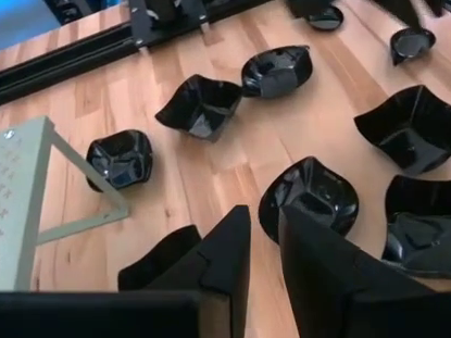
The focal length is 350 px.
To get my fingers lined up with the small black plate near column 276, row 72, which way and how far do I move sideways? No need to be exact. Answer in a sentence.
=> For the fingers to line up with the small black plate near column 276, row 72, the hand should shift 4 centimeters to the right.
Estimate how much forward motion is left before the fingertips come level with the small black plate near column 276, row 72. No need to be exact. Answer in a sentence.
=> The along-axis distance from the fingertips to the small black plate near column 276, row 72 works out to 36 centimeters.
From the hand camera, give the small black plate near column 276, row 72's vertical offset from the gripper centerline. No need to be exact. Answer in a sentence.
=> Viewed through the wrist-mounted camera, the small black plate near column 276, row 72 is displaced vertically from the gripper's boresight by 1 centimeter up.
